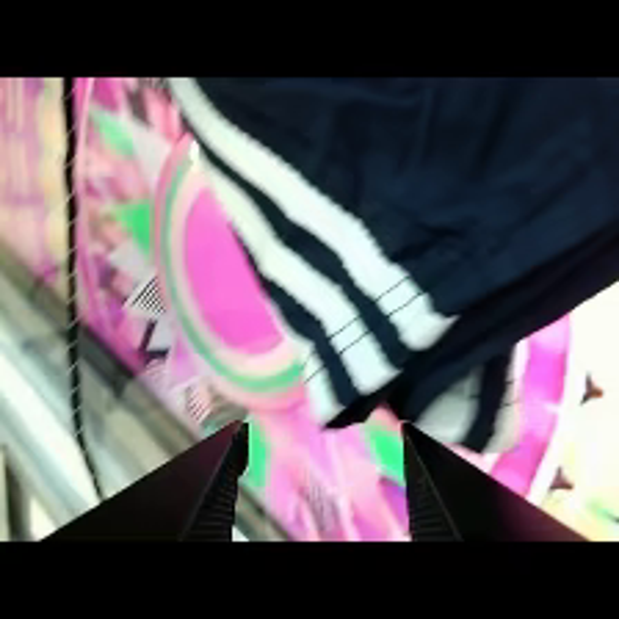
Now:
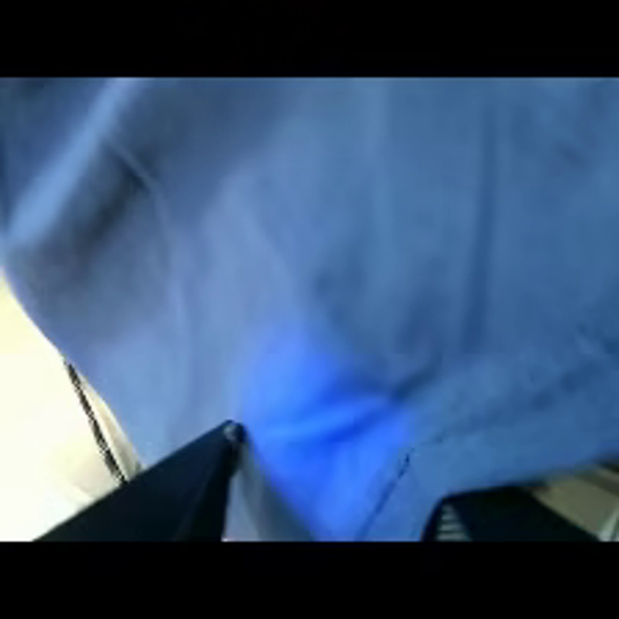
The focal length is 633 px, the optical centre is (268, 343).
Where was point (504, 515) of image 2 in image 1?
on the gripper
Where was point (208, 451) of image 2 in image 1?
on the gripper
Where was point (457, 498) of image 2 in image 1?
on the gripper
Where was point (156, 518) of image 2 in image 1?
on the gripper
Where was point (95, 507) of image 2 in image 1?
on the gripper
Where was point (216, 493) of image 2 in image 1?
on the gripper
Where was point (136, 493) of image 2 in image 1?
on the gripper
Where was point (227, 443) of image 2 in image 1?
on the gripper
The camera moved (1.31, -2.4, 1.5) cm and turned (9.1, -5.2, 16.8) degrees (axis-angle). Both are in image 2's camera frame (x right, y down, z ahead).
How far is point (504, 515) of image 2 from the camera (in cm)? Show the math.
Match in image 1: it moves with the camera, so can't triangulate
Depth ≈ 11.2 cm
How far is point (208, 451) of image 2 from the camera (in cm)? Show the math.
Match in image 1: it moves with the camera, so can't triangulate
Depth ≈ 14.2 cm
